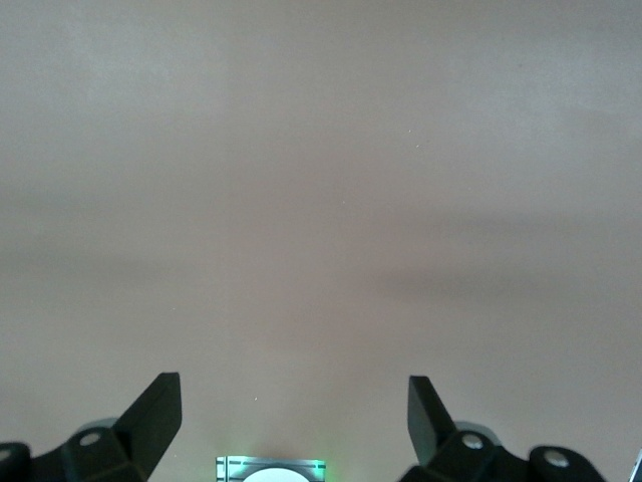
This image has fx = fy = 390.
distance from camera to the point at (125, 91) - 20 in.
depth of the point at (409, 367) - 25 in.
the point at (125, 91) / the point at (508, 245) distance - 23 in.
distance camera to the point at (63, 222) - 22 in.
3D distance between the point at (63, 222) and the point at (409, 367) - 23 in.
the point at (563, 78) distance from lens - 20 in.
the point at (508, 245) range from camera - 23 in.
